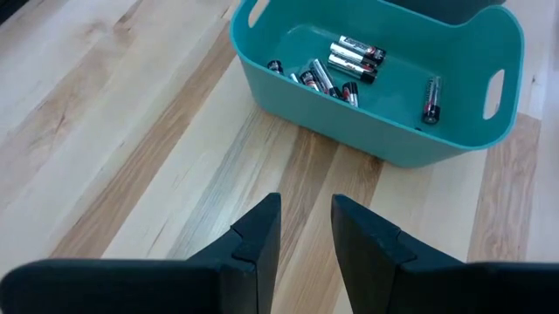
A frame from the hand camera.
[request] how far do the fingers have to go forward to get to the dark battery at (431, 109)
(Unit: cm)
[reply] 16.3
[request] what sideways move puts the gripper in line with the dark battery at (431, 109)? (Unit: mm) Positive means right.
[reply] 127
